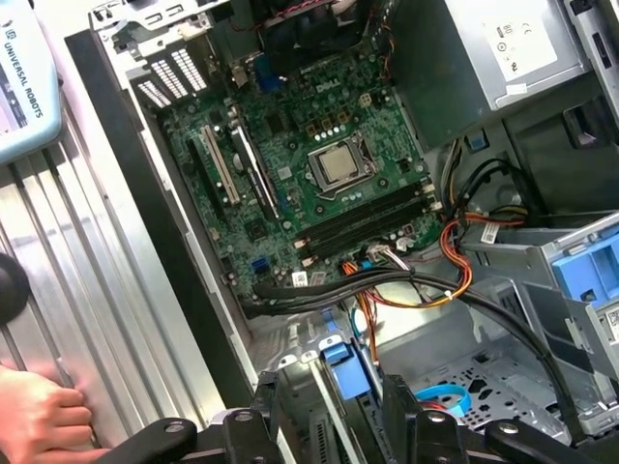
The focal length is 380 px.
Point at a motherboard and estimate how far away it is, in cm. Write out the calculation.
Pixel: (304, 171)
Edges: (257, 57), (339, 262)
Size in the image = √((339 - 257)² + (262 - 57)²) = 221 px
Physical size ≈ 22.9 cm
Distance from the camera = focal length × physical size / size in the image = 380 × 22.9 / 221 = 39.4 cm
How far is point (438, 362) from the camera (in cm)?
44.1
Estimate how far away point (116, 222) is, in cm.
43.2
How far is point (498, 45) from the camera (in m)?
0.28
